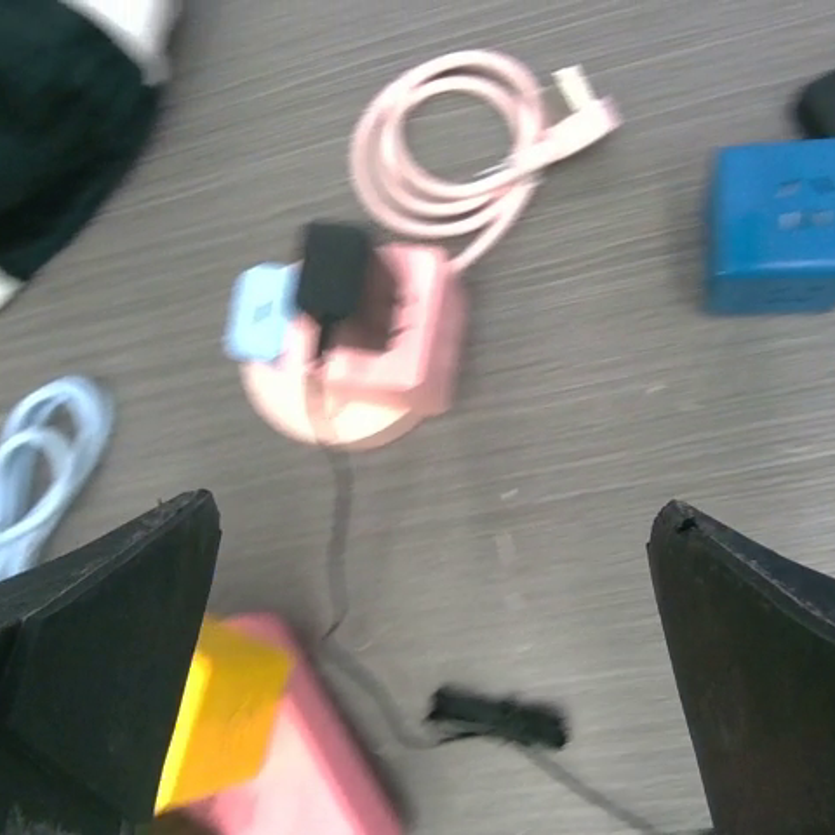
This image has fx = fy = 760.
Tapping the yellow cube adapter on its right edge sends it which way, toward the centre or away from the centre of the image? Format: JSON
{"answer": "away from the centre"}
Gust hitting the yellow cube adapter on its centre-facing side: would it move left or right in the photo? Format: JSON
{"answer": "left"}
